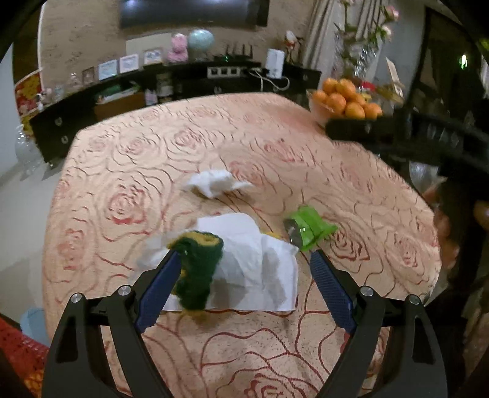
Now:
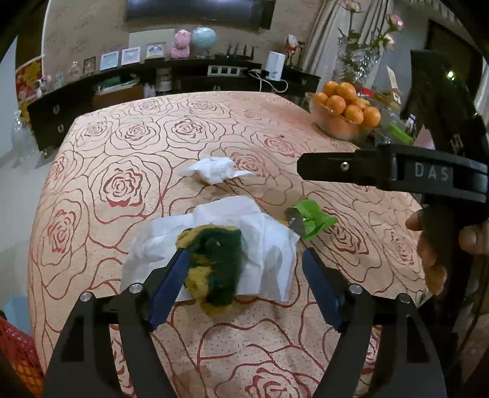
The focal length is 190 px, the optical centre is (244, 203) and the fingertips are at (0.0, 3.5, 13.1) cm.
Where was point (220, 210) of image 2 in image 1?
[217, 223]
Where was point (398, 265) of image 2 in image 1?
[401, 268]
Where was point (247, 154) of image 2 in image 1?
[246, 163]
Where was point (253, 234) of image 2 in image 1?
[249, 247]
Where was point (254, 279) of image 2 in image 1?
[251, 291]
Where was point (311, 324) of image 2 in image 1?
[308, 332]
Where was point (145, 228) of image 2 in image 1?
[149, 245]
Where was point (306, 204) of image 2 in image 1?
[304, 214]
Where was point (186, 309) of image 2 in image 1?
[189, 320]
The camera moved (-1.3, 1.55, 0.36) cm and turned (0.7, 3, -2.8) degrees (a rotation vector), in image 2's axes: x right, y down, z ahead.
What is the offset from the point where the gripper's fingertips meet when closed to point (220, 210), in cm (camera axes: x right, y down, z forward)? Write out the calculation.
In image 1: (217, 223)
Lens distortion: small
Corrected for the turn = (217, 223) rotated by (-0.7, -3, 2.8) degrees = (206, 224)
Shift in x = 206 - 220 = -14 px
Pixels from centre = 206 - 244 = -38 px
Depth = (focal length * move right - pixels from centre * move ahead) / shift = (190 * (-1.3) - (-38) * 0.36) / (-14) = (-247 - (-13.68)) / (-14) = -233.32 / (-14) = 16.7 cm
Right of the camera = (x - centre x) * depth / focal length = (220 - 244) * 16.7 / 190 = -2.1 cm
Down from the camera = (y - centre y) * depth / focal length = (210 - 203) * 16.7 / 190 = 0.6 cm
Offset = (right, down, depth) - fingertips = (-2.1, 0.6, 16.7) - (0.0, 3.5, 13.1) = (-2.1, -2.9, 3.6) cm
Between the fingers? no
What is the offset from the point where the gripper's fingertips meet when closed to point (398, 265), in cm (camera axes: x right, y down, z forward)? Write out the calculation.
In image 1: (401, 268)
Lens distortion: large, but it has little effect on this depth
Corrected for the turn = (401, 268) rotated by (-0.7, -3, 2.8) degrees = (382, 275)
Shift in x = 382 - 398 = -16 px
Pixels from centre = 382 - 244 = 138 px
Depth = (focal length * move right - pixels from centre * move ahead) / shift = (190 * (-1.3) - 138 * 0.36) / (-16) = (-247 - 49.68) / (-16) = -296.68 / (-16) = 18.5 cm
Right of the camera: about 21.2 cm
Down from the camera: about 8.5 cm
Offset = (right, down, depth) - fingertips = (21.2, 8.5, 18.5) - (0.0, 3.5, 13.1) = (21.2, 5.0, 5.4) cm
Between the fingers? no
